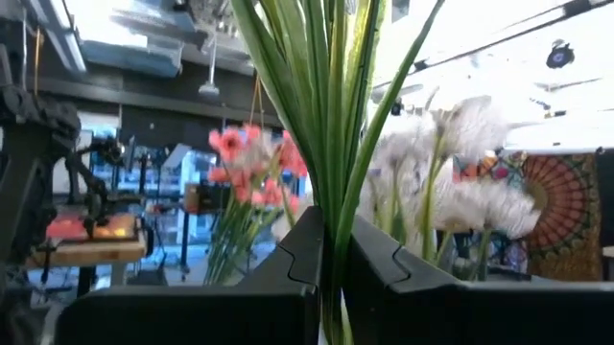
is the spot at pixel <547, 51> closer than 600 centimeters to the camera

yes

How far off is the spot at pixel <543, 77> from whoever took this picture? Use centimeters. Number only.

451.3

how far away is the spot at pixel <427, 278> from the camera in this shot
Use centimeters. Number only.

6.0

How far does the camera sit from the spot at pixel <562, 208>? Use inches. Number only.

162.4

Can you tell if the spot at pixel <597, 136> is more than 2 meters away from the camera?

yes

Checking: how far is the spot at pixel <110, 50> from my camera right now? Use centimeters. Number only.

347.8

